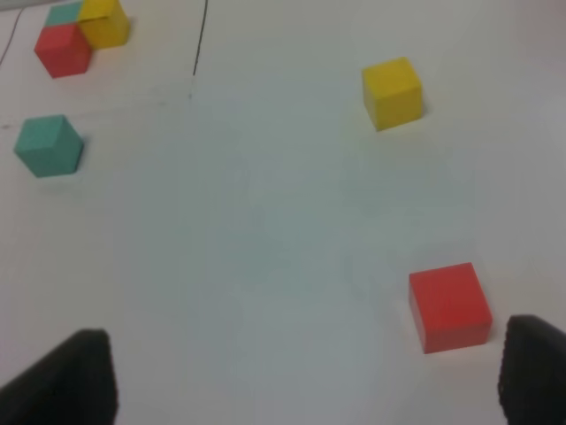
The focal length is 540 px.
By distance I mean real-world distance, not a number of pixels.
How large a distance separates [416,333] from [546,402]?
242 mm

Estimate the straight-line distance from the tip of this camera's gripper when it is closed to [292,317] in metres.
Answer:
0.238

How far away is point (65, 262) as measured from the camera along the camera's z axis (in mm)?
409

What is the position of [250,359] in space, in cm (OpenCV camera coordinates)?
(-2.2, 9.2, 34.2)

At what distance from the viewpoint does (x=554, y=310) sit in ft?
1.087

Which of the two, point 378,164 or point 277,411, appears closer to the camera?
point 277,411

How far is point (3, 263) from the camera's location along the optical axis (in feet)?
1.366

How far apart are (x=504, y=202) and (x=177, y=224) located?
240 millimetres

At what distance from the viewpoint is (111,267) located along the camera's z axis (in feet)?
1.313

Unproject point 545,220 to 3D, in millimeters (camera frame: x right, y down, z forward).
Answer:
(176, 5, 369)

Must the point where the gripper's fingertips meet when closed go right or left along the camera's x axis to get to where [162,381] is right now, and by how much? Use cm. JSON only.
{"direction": "left", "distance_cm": 8.0}

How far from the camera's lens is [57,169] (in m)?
0.461

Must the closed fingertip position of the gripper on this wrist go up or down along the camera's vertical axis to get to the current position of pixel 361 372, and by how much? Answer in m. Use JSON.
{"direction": "down", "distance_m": 0.066}

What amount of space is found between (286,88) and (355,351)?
0.837 feet

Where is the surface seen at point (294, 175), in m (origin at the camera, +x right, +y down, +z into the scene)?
(0.008, -0.030, 0.427)

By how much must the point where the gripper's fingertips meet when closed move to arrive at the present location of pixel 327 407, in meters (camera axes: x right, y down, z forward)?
(0.023, 0.084, 0.198)

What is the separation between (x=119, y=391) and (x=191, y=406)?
4.9 cm

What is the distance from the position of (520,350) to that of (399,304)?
243mm

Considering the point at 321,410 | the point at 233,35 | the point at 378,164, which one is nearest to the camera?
the point at 321,410

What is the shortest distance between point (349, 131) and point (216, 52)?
0.176 m

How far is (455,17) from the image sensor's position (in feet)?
1.664

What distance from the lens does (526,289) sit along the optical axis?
1.121 feet

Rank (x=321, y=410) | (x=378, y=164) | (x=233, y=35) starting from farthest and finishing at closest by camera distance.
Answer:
(x=233, y=35), (x=378, y=164), (x=321, y=410)

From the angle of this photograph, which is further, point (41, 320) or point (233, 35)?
point (233, 35)

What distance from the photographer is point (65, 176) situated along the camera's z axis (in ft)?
1.522

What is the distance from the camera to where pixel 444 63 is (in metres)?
0.474
